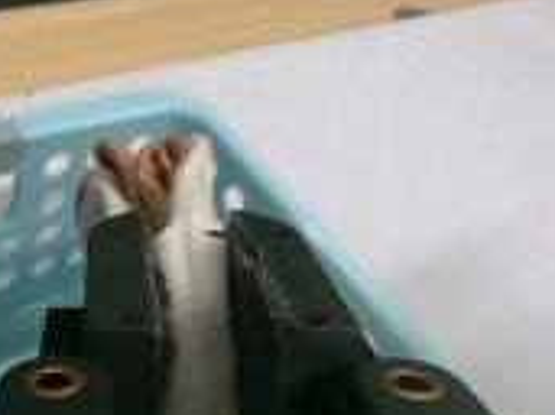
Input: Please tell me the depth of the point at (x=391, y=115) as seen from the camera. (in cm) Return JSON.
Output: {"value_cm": 43.6}
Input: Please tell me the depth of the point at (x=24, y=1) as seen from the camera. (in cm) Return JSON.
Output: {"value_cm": 153.2}
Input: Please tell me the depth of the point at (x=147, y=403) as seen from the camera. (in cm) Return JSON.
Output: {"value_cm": 7.3}
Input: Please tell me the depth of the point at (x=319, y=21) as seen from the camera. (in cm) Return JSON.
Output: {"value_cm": 53.0}
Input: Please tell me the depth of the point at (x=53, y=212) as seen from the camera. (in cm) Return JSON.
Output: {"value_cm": 22.5}
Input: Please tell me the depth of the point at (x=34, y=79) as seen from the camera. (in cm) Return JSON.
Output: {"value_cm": 37.5}
